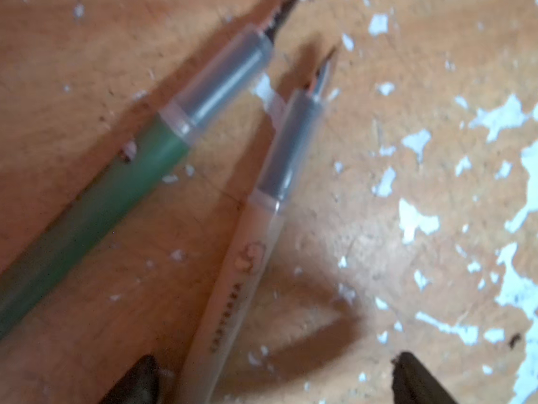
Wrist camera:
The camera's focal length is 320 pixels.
Would the horizontal pixel coordinate of the centre be smaller than that of the green pen @ (84, 230)?
no

Always grabbing the leftmost remaining item in view, which of the green pen @ (84, 230) or the tan pen @ (233, 279) gets picked second?
the tan pen

